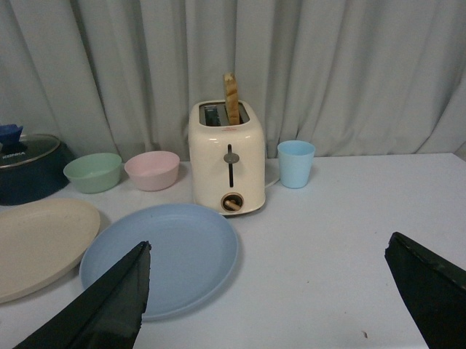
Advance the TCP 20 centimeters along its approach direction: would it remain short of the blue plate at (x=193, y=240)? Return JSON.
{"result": true}

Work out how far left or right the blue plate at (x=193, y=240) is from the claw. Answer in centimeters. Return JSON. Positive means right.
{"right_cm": -7.5}

